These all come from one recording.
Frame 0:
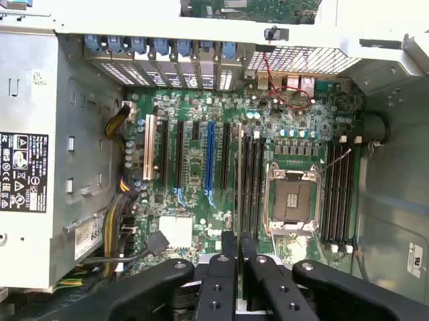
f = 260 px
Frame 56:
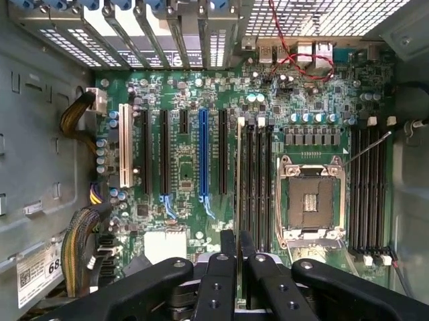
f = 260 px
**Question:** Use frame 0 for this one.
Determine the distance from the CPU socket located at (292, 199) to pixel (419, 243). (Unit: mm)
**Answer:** ~144 millimeters

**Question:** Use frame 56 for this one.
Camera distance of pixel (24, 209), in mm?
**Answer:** ~185 millimeters

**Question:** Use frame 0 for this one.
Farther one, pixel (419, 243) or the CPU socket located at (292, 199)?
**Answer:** the CPU socket located at (292, 199)

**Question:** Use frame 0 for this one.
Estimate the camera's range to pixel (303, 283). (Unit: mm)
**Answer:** ~98 millimeters

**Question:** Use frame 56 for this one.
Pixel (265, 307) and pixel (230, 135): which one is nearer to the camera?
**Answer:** pixel (265, 307)

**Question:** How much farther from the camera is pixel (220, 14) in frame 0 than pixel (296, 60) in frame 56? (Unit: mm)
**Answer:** 78 millimeters

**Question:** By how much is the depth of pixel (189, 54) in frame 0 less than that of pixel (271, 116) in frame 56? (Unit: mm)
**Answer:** 39 millimeters

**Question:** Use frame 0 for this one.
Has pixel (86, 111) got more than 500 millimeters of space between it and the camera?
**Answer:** no

